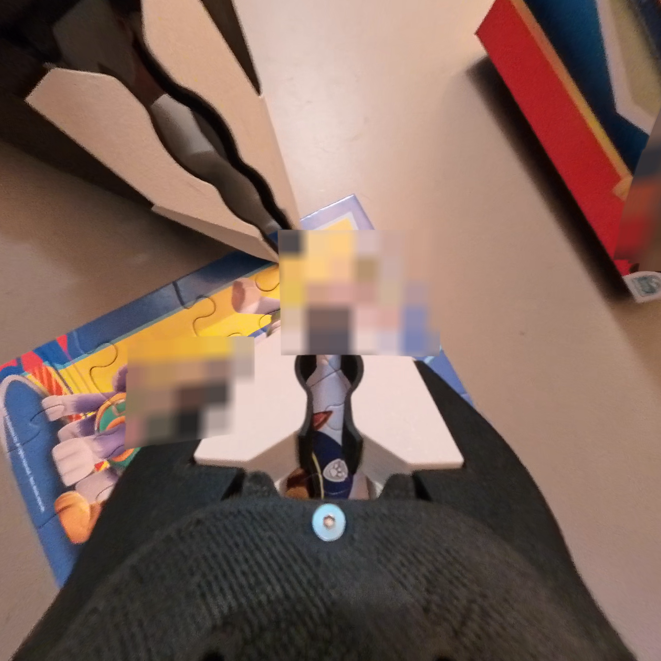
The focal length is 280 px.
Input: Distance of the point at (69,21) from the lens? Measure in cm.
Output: It's about 9.1 cm away.
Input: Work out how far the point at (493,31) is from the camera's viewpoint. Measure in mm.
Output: 155 mm, roughly.
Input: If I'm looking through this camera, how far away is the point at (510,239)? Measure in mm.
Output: I'd say 163 mm.
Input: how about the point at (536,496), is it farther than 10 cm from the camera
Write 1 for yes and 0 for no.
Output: 0
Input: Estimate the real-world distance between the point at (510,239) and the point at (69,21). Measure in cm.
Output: 21.0 cm
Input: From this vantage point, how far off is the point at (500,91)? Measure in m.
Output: Approximately 0.173 m.
